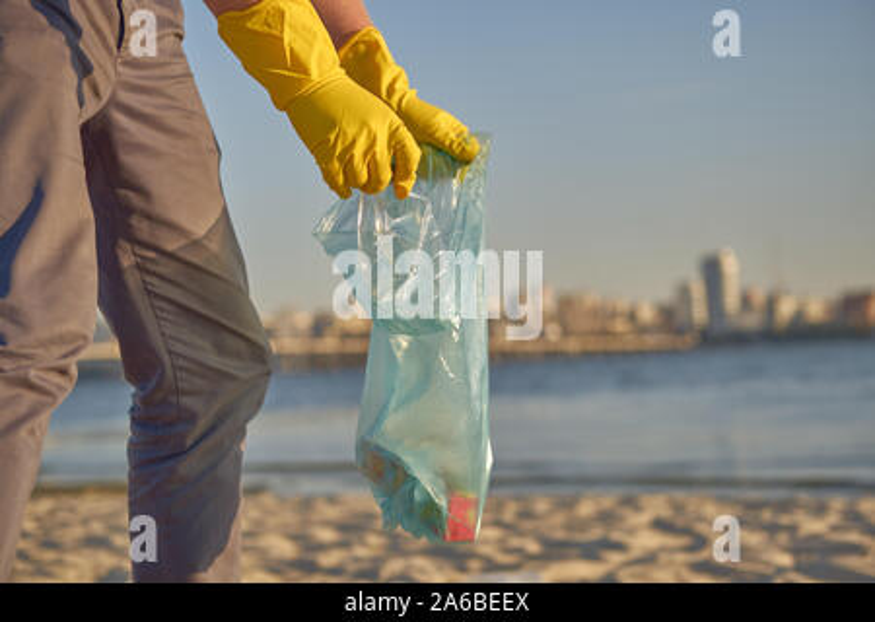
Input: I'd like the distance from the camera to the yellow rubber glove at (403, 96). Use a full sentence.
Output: The yellow rubber glove at (403, 96) sits 176.8 cm from the camera.
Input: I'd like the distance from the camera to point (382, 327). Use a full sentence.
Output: Point (382, 327) sits 167.7 cm from the camera.
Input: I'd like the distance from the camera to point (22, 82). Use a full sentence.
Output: Point (22, 82) sits 133.4 cm from the camera.
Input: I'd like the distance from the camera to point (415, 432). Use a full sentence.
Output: Point (415, 432) sits 165.4 cm from the camera.
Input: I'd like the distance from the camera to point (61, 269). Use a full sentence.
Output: Point (61, 269) sits 132.5 cm from the camera.
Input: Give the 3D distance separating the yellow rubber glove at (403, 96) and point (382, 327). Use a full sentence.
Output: Measured in 3D, the distance from the yellow rubber glove at (403, 96) to point (382, 327) is 31.2 cm.
